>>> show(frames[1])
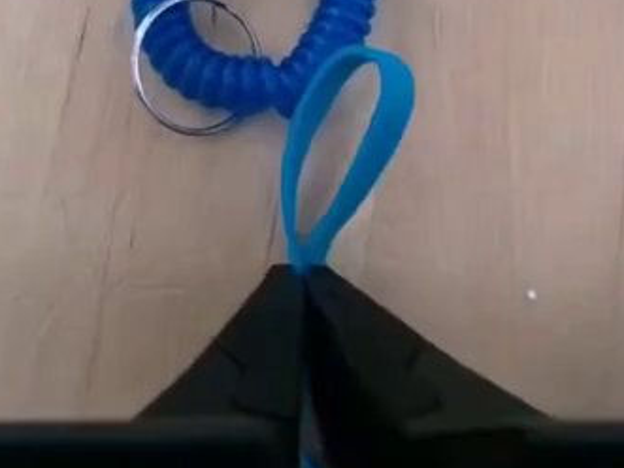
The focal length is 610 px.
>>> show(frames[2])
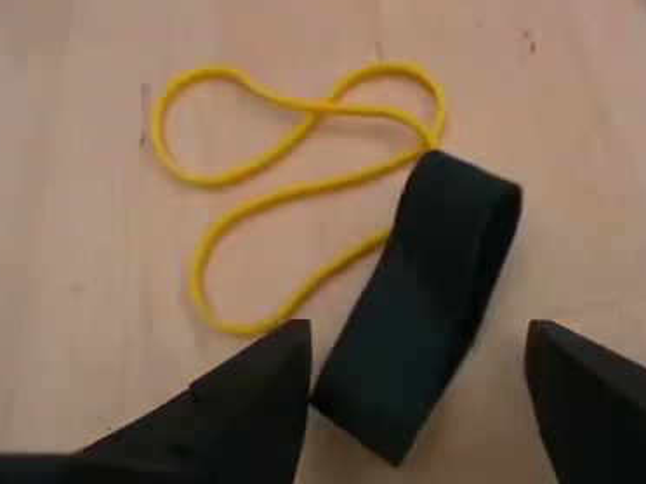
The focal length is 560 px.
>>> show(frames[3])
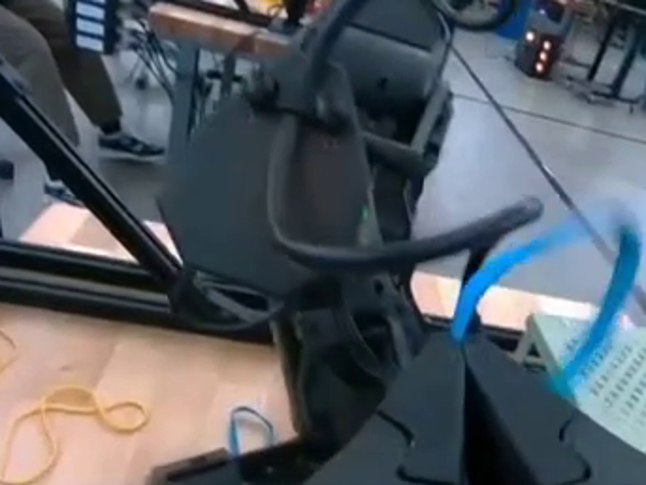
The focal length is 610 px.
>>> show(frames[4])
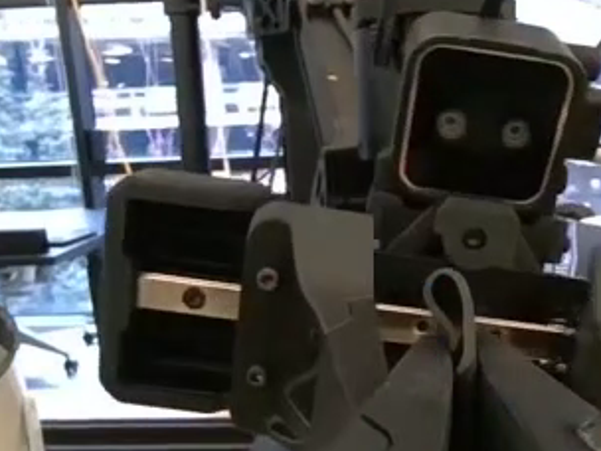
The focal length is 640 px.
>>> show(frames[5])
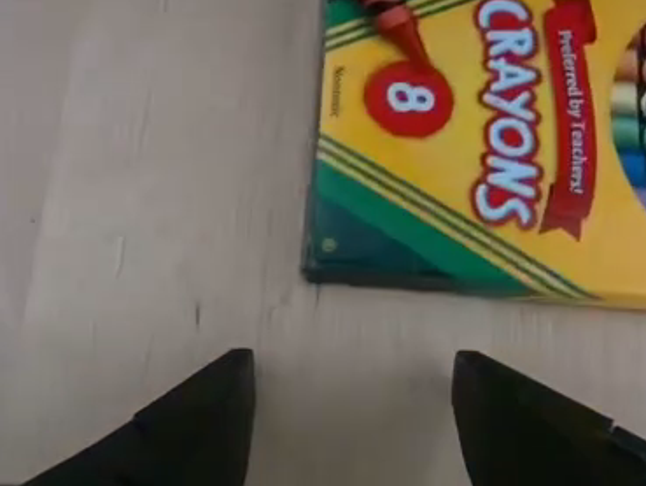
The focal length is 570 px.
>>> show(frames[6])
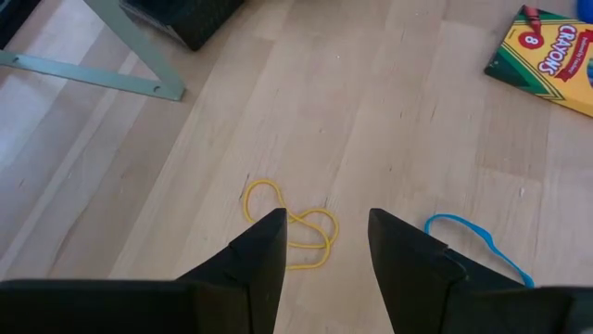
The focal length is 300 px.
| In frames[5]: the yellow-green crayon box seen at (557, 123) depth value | 12 cm |
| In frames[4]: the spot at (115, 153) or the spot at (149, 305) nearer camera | the spot at (149, 305) |
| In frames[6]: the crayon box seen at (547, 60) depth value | 23 cm |
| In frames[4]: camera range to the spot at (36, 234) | 197 cm |
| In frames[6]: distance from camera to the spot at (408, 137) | 23 cm |
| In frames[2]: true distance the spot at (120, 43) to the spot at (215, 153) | 5 cm |
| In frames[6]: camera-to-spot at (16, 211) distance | 25 cm |
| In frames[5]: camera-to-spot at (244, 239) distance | 11 cm |
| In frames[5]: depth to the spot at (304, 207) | 11 cm |
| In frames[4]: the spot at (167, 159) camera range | 335 cm |
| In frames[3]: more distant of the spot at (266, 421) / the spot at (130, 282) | the spot at (130, 282) |
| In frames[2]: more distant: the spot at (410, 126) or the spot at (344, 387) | the spot at (410, 126) |
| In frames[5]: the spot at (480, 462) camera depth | 9 cm |
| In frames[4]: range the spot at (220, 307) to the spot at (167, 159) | 326 cm |
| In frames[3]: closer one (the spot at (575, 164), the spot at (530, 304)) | the spot at (530, 304) |
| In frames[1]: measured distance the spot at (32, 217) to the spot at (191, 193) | 3 cm |
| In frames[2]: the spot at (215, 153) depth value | 14 cm |
